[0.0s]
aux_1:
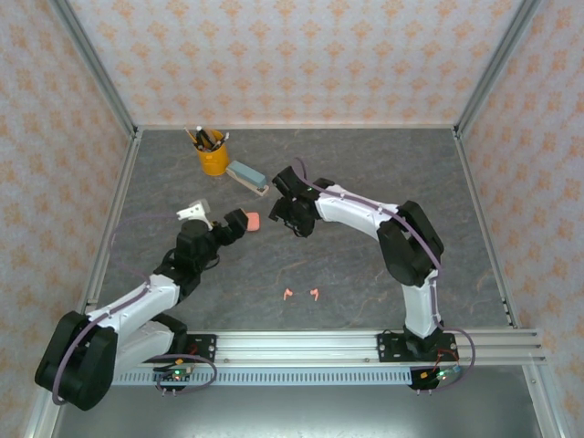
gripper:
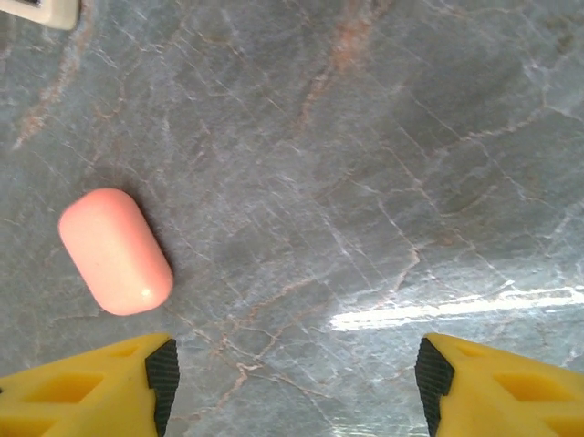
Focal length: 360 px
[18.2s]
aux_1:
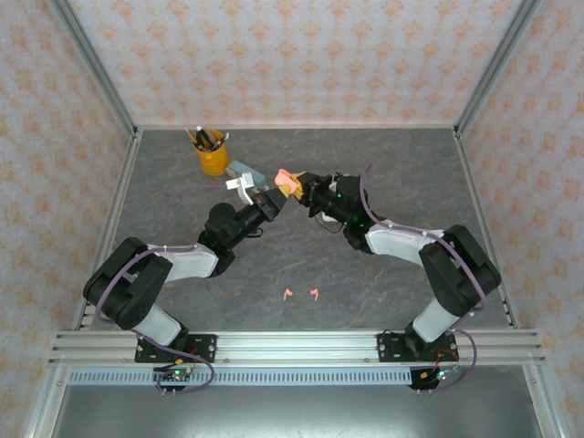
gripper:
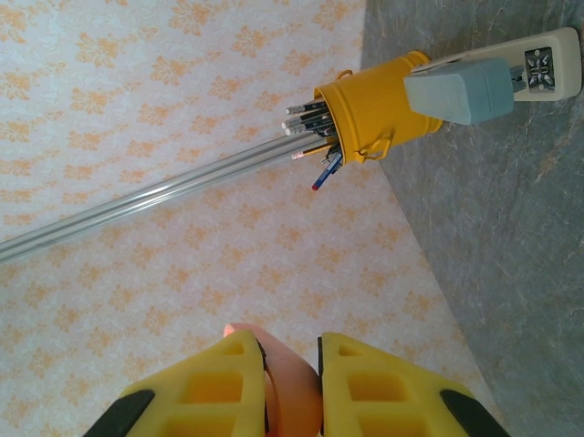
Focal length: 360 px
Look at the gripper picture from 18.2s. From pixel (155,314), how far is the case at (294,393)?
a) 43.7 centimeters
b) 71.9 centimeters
b) 71.9 centimeters
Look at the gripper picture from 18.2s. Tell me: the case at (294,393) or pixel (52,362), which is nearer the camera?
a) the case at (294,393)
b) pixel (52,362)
a) the case at (294,393)
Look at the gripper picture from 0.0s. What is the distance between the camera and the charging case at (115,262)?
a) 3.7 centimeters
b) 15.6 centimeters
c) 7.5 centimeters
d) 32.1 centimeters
b) 15.6 centimeters
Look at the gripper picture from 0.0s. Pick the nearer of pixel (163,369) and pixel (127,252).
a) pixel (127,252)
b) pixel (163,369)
b) pixel (163,369)
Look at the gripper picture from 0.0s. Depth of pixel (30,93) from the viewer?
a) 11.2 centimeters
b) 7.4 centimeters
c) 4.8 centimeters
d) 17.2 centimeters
d) 17.2 centimeters
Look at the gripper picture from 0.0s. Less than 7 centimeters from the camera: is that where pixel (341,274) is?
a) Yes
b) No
b) No
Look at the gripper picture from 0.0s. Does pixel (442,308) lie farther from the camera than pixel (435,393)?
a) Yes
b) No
a) Yes
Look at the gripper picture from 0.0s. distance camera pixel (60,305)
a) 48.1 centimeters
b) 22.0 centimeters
b) 22.0 centimeters
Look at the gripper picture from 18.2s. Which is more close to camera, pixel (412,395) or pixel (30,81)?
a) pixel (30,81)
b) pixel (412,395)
b) pixel (412,395)
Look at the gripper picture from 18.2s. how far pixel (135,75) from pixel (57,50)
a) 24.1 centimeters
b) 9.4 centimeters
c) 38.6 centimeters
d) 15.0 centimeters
b) 9.4 centimeters
